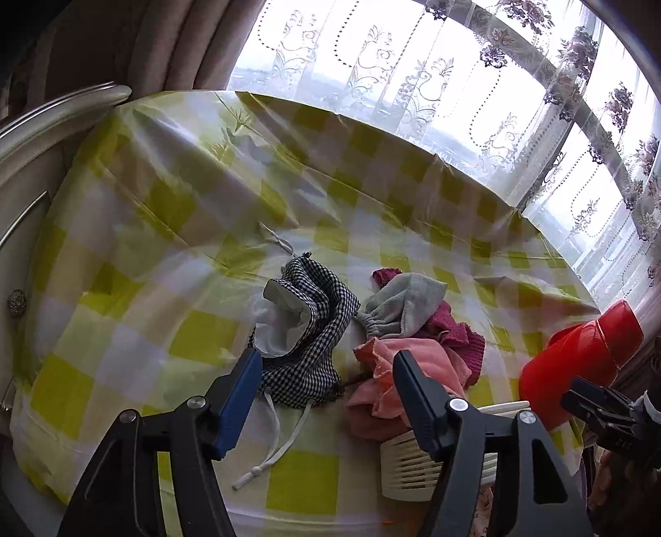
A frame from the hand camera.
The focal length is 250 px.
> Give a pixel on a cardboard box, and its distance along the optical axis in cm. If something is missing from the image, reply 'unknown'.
unknown
> Please report the distance between the lens and the grey cloth. (Unit: cm) No need to be exact. If something is missing from the image, reply 'unknown'.
28
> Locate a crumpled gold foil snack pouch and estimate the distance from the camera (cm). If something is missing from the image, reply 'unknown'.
unknown
> So how far away from us is point (115, 298) in this picture? (Unit: cm) No need to be exact.
18
> Give the pixel coordinates of a white ribbed box. If something is missing from the image, reply 'unknown'.
(417, 466)
> Find a black-and-white checked pouch and give the pixel. If something is missing from the image, reply 'unknown'.
(314, 330)
> What's the z-distance of point (439, 79) from the camera? (Unit: cm) No need to be exact.
37
